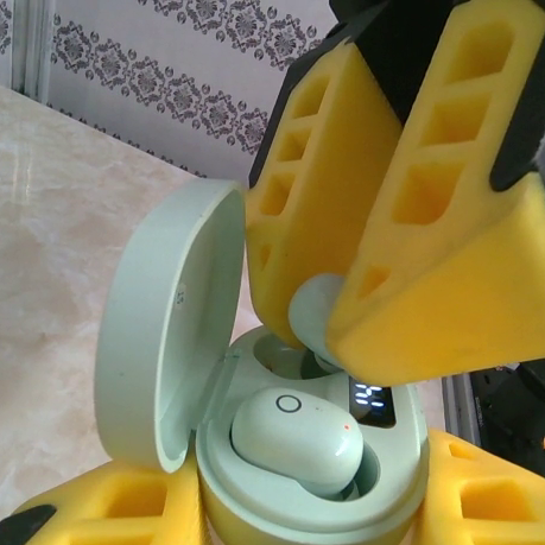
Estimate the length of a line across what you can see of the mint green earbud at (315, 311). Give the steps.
True size ~ 1.5 cm
Opposite edges: (315, 354), (316, 275)
Size in pixels = sqrt((316 - 315)**2 + (354 - 275)**2) = 79 px
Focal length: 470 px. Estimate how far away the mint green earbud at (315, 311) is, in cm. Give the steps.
Distance from the camera = focal length * true size / size in pixels = 470 * 1.5 / 79 = 8.9 cm
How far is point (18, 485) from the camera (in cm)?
27.6
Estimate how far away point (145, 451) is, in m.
0.066
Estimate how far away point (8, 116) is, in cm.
60.7
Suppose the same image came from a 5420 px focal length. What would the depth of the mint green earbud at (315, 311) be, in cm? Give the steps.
Distance from the camera = focal length * true size / size in pixels = 5420 * 1.5 / 79 = 102.9 cm
